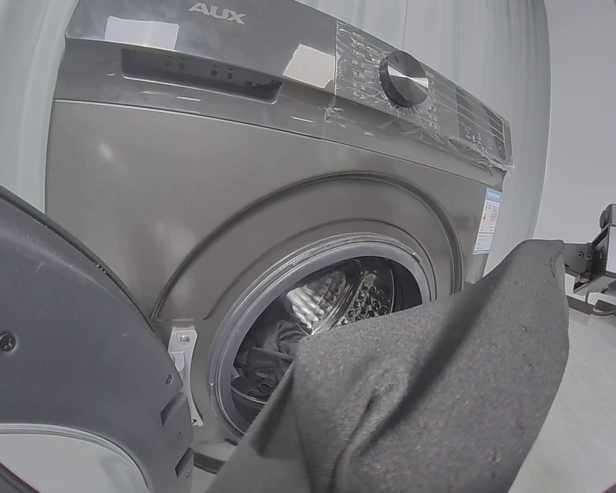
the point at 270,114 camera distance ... 19.5 cm
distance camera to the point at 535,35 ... 130.1 cm
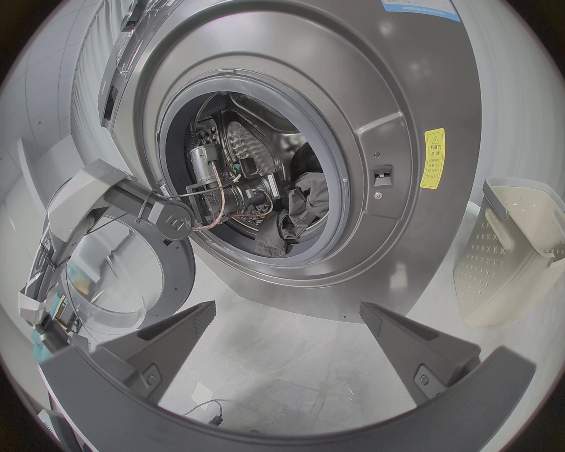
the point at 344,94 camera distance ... 9.4 cm
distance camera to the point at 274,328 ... 48.4 cm
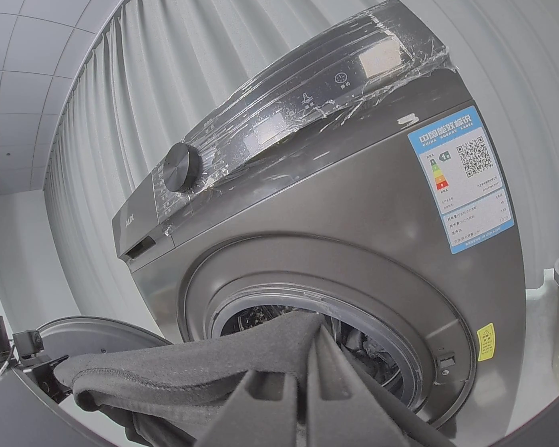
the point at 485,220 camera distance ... 12.4 cm
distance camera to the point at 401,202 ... 15.3 cm
